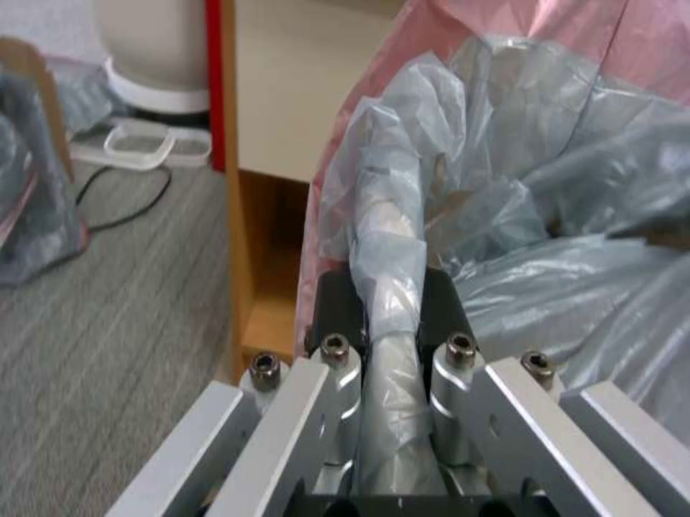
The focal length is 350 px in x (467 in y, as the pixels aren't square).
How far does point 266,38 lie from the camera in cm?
30.3

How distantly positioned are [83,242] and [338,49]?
0.604 m

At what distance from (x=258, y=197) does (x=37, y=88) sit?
0.530 meters

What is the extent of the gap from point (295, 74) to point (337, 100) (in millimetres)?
41

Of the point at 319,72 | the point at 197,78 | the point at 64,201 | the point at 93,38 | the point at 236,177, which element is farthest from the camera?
the point at 93,38

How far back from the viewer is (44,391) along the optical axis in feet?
1.555

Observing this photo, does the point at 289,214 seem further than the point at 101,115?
No

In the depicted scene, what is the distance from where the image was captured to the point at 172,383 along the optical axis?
515mm

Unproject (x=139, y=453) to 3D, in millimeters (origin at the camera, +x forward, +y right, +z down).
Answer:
(446, -263, 188)

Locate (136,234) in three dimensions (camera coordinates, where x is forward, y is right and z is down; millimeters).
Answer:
(708, -422, -36)

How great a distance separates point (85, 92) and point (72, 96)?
0.106 feet

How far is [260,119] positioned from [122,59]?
797mm

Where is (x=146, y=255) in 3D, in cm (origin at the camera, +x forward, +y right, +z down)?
(67.4, -38.3, -0.4)

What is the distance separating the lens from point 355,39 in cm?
30.0

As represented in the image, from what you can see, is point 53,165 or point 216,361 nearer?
point 216,361

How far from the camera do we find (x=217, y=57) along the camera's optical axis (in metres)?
0.792

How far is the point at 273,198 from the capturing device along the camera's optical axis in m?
0.599

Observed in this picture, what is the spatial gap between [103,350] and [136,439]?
0.142 m

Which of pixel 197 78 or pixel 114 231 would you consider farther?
pixel 197 78

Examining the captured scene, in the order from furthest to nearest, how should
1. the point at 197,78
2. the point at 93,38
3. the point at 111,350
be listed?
the point at 93,38 → the point at 197,78 → the point at 111,350

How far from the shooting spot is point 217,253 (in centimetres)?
71.1

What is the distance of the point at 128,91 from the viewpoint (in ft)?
3.033

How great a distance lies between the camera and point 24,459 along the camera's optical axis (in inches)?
16.52
